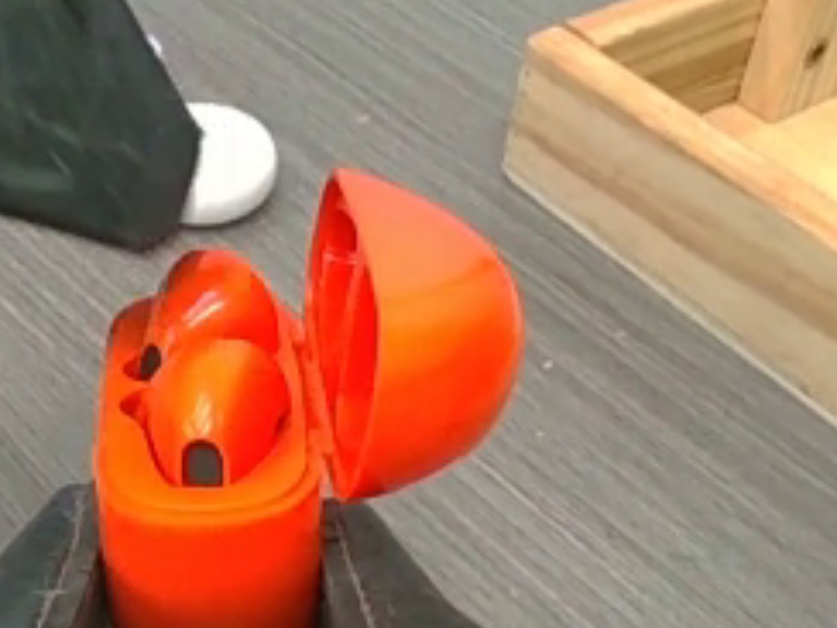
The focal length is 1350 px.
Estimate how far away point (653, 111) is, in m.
0.38
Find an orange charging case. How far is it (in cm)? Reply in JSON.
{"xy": [399, 362], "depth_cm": 11.1}
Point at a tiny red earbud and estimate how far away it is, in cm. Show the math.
Position in the image: (217, 399)
Edge pixels: (142, 413), (286, 413)
Apparent size = 286 - 142 = 144 px
Actual size: about 1.3 cm
Distance from the camera = focal length * actual size / apparent size = 1350 * 1.3 / 144 = 12.2 cm
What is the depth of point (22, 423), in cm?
36.0
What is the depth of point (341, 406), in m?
0.12
